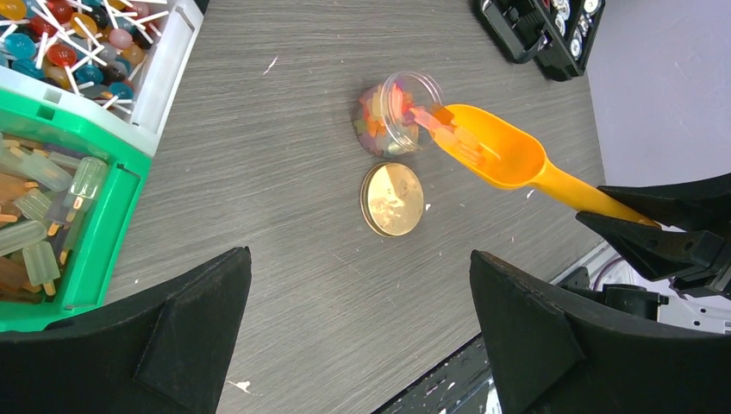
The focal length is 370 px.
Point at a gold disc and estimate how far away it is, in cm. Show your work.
Position in the image: (391, 193)
Edge pixels: (392, 163), (392, 235)
Apparent size = 235 - 163 = 72 px
Real size ≈ 8.1 cm
Distance from the camera = focal length × real size / apparent size = 370 × 8.1 / 72 = 41.6 cm
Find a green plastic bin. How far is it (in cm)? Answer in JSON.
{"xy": [34, 120], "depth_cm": 19.4}
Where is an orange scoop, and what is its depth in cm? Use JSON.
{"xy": [493, 148], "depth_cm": 37.8}
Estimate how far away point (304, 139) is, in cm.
37.0
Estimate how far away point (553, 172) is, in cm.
34.2
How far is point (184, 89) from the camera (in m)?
0.308
